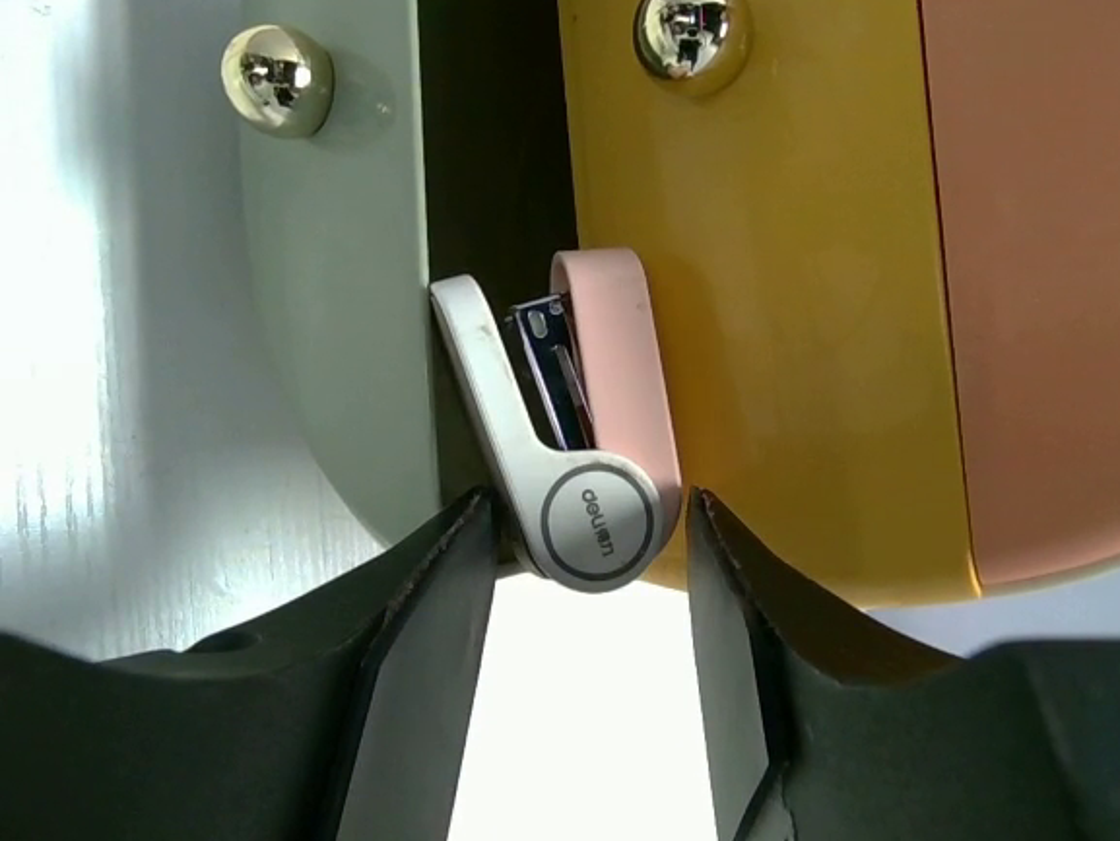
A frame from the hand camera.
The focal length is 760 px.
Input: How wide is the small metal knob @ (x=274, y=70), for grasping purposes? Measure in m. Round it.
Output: 0.02 m or so.
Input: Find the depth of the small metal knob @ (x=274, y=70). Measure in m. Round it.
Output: About 0.16 m from the camera.
